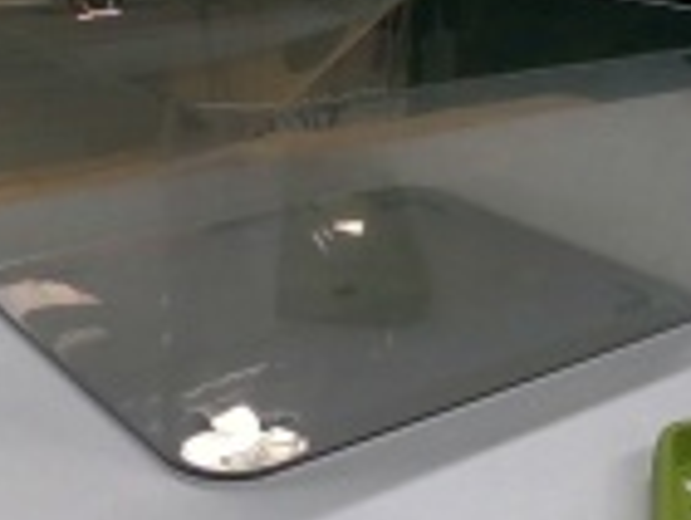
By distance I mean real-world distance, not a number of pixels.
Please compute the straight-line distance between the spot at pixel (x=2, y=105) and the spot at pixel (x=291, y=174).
11.0 cm.
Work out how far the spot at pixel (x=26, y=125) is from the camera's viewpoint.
29.5 cm.
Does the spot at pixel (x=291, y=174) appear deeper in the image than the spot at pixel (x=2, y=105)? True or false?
False.
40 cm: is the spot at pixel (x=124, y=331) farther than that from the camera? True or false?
False.
